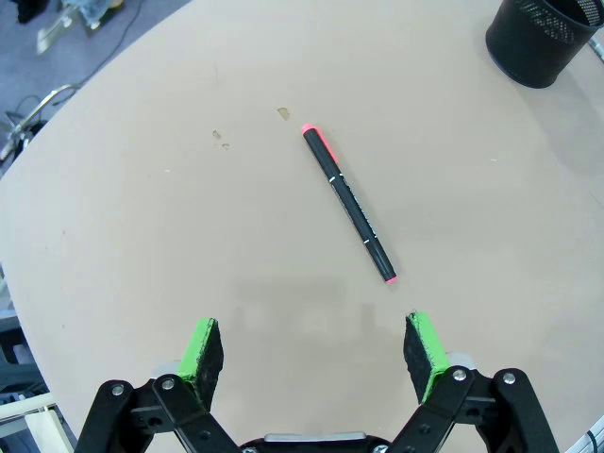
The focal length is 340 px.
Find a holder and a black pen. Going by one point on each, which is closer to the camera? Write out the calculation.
Holder: at (546, 37), depth ≈ 17.0 cm
Black pen: at (350, 203), depth ≈ 24.4 cm
Compare the depths: 17.0 < 24.4
Answer: holder
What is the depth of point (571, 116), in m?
0.229
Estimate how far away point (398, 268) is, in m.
0.241
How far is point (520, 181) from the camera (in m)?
0.232
